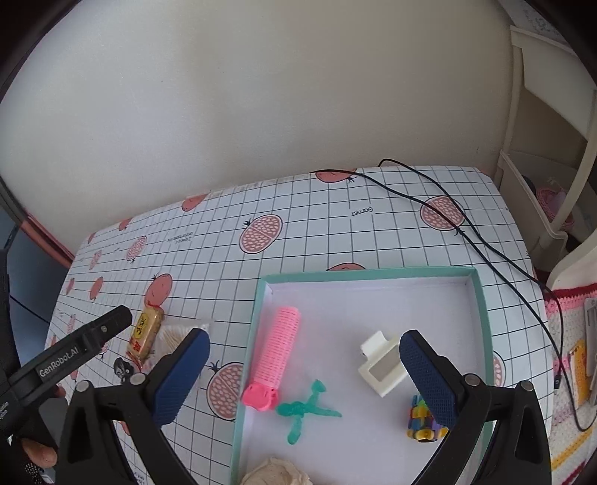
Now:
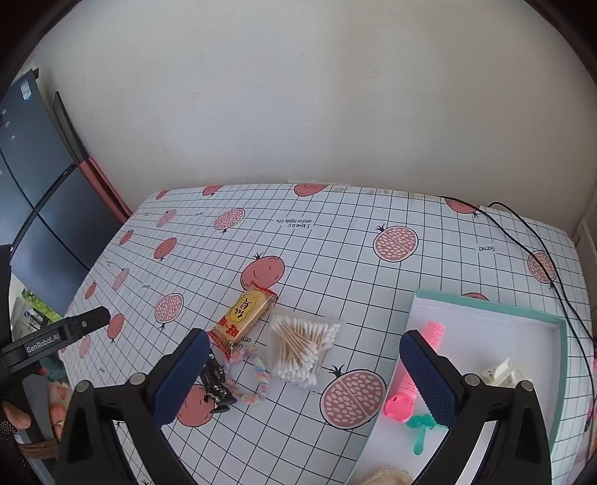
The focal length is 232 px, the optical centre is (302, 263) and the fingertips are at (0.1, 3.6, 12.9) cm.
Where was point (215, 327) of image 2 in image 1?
[128, 346]
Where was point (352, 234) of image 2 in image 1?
[223, 235]
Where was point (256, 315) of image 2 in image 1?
[151, 330]
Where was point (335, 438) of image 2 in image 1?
[225, 429]
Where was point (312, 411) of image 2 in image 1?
[203, 406]
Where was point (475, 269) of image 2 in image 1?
[345, 238]
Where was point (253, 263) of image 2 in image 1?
[152, 284]
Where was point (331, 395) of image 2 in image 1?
[213, 390]
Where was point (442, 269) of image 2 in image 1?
[306, 247]
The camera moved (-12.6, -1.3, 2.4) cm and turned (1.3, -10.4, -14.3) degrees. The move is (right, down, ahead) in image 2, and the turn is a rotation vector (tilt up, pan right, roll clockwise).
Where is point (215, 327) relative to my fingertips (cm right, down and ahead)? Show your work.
Match in image 1: (128, 346)
Lens distortion: too large to triangulate
Estimated depth: about 29.1 cm
Right of the camera: about -11.8 cm
Down from the camera: about 8.6 cm
From the fingertips = (right, down, depth) - fingertips = (-11.8, 8.6, 29.1) - (0.1, 3.6, 12.9) = (-11.9, 5.0, 16.2) cm
Between the fingers? no
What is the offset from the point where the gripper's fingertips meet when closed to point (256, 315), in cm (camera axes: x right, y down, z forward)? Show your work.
Match in image 1: (151, 330)
Lens distortion: too large to triangulate
Estimated depth: about 28.8 cm
Right of the camera: about -5.9 cm
Down from the camera: about 6.7 cm
From the fingertips = (right, down, depth) - fingertips = (-5.9, 6.7, 28.8) - (0.1, 3.6, 12.9) = (-6.0, 3.1, 15.9) cm
Between the fingers? no
